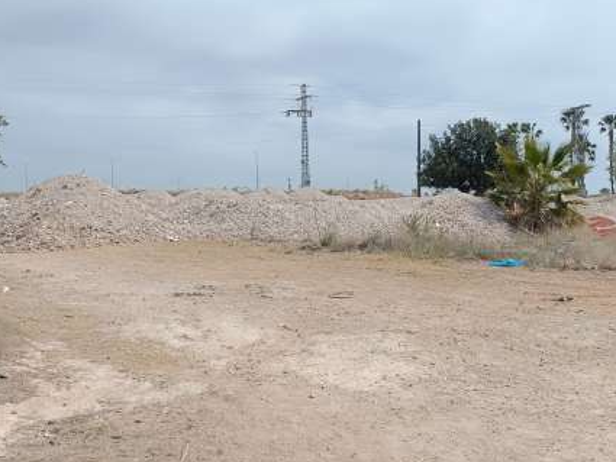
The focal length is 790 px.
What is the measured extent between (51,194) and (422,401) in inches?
748

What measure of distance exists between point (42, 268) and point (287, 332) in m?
7.60

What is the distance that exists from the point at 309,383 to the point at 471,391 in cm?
135

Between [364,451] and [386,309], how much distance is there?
16.5 feet

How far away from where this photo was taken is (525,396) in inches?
245

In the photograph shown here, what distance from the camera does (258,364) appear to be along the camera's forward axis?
7.23m

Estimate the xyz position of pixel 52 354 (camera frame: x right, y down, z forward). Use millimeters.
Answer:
(-2302, 1121, 7301)

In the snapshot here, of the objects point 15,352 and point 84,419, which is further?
point 15,352

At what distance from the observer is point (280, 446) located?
505 cm

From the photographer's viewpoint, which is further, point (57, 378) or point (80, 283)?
point (80, 283)

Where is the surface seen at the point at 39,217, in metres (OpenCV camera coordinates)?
(-6.94, -0.33, 21.01)

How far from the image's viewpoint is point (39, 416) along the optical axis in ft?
18.6

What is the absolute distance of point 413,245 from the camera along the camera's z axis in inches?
672

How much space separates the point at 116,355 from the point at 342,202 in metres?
17.2

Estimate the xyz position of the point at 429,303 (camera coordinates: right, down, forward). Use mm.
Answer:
(1646, 980, 10482)

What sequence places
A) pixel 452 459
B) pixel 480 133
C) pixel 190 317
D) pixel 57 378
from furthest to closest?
1. pixel 480 133
2. pixel 190 317
3. pixel 57 378
4. pixel 452 459

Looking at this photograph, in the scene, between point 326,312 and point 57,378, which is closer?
point 57,378

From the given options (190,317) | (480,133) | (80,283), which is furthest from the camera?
(480,133)

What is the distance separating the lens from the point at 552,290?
1191 cm

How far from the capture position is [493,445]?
507cm

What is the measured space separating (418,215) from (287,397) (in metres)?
16.0

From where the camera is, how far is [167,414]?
569 centimetres

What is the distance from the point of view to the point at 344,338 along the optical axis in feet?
26.9
